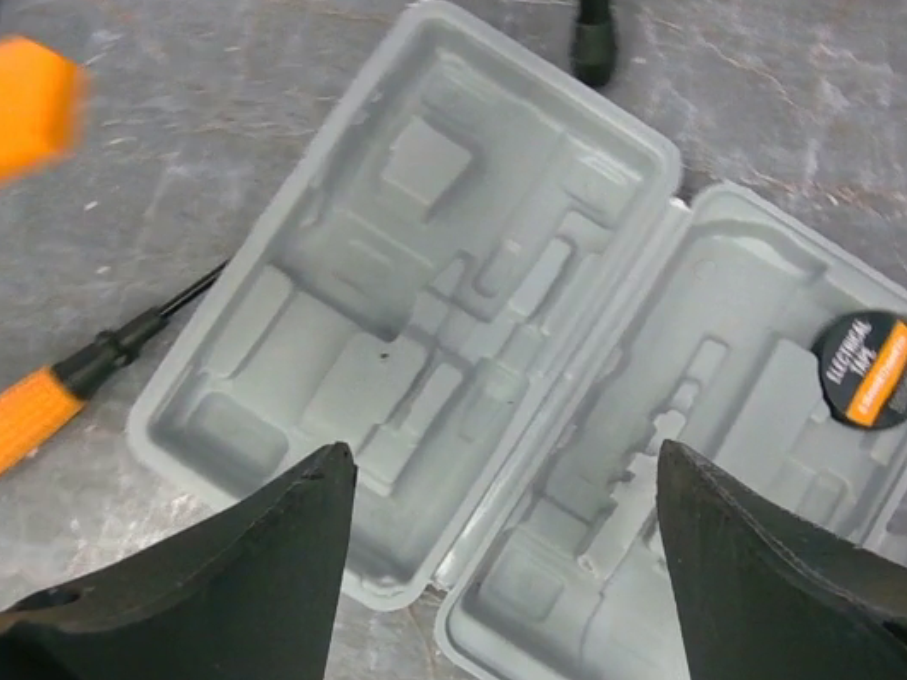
How far does the hand have to reach forward to get level with the black disc?
About 3.7 inches
